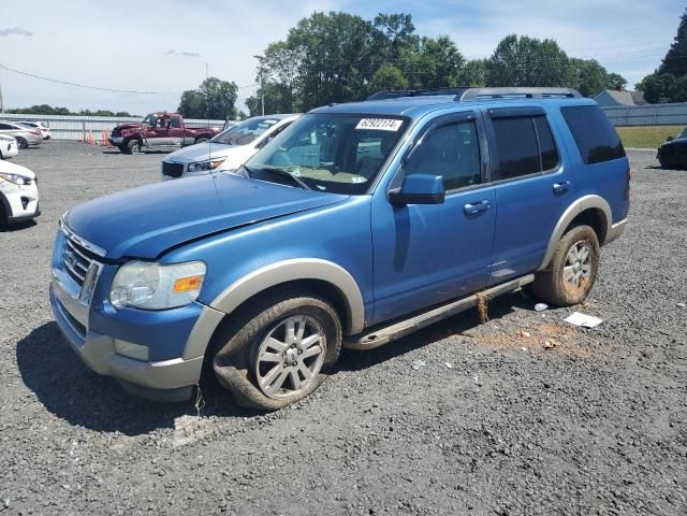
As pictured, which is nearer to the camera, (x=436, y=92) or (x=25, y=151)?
(x=436, y=92)

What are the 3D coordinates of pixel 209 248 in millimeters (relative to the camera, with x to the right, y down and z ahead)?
(-717, -49, 2965)

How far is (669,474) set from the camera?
287 cm

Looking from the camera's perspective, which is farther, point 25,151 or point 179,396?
point 25,151

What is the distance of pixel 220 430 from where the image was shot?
324cm

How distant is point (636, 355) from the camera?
4293 millimetres

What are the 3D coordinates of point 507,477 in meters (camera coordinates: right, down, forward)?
(0.84, 1.13, 2.84)

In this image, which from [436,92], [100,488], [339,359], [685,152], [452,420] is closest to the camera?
[100,488]

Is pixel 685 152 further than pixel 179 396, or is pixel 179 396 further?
pixel 685 152

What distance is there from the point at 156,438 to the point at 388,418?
136cm

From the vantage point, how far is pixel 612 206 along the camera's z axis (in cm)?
542

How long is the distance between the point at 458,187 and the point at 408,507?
2.29 meters

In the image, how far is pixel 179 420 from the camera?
10.9ft

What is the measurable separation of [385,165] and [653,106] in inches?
2274

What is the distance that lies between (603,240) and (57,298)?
15.9ft

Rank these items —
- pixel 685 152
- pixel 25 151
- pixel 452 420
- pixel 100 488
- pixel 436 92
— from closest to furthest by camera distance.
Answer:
1. pixel 100 488
2. pixel 452 420
3. pixel 436 92
4. pixel 685 152
5. pixel 25 151

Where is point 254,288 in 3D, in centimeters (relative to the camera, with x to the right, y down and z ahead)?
(-49, 17, 308)

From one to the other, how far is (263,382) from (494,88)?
3.18m

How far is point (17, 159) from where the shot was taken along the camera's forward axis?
2261 cm

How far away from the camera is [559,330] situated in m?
4.77

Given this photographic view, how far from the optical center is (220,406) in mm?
3486

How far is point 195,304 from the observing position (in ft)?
9.66

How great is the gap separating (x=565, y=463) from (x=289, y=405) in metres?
1.63
